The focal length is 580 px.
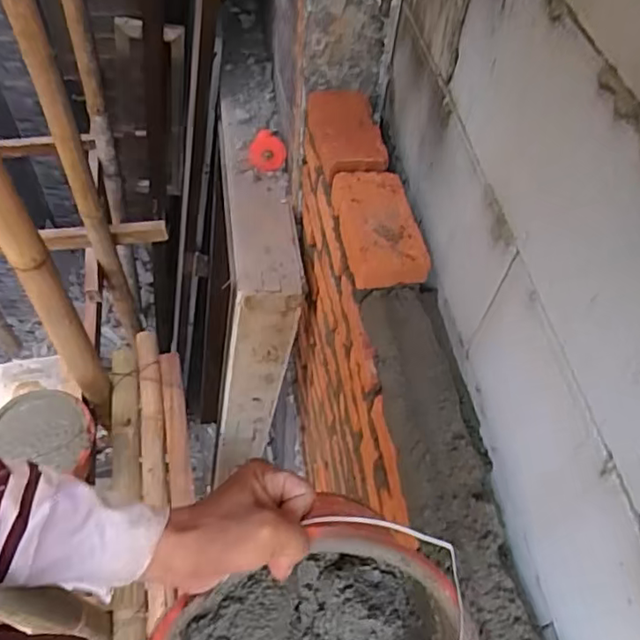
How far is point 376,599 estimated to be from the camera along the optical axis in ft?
1.650

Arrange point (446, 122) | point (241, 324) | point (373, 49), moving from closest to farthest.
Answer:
point (446, 122), point (373, 49), point (241, 324)

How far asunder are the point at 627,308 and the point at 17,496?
45.5 centimetres

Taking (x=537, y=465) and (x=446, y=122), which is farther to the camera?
(x=446, y=122)

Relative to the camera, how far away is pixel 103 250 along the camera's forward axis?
6.412 feet

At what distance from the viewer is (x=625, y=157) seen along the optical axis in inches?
18.12

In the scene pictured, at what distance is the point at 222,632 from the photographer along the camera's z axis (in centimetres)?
44.7

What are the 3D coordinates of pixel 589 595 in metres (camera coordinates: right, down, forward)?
(0.255, 0.261, 0.544)

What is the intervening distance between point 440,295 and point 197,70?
3.950 feet

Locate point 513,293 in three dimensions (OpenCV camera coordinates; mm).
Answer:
(216, -28, 661)

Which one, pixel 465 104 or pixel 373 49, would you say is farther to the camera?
pixel 373 49

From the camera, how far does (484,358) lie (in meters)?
0.749

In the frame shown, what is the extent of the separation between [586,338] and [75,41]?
1.933 meters

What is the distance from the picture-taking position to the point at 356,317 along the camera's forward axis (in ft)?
2.816

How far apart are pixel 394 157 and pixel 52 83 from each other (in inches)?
39.16

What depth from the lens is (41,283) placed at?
1191mm

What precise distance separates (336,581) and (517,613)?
0.219 metres

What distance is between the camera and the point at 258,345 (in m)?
1.314

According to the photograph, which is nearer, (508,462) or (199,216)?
(508,462)

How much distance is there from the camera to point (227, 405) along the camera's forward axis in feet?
4.823

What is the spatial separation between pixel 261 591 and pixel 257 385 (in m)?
0.990

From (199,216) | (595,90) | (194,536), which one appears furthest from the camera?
(199,216)

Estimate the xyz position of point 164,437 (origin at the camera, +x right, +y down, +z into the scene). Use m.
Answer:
(-0.423, 0.321, 1.560)
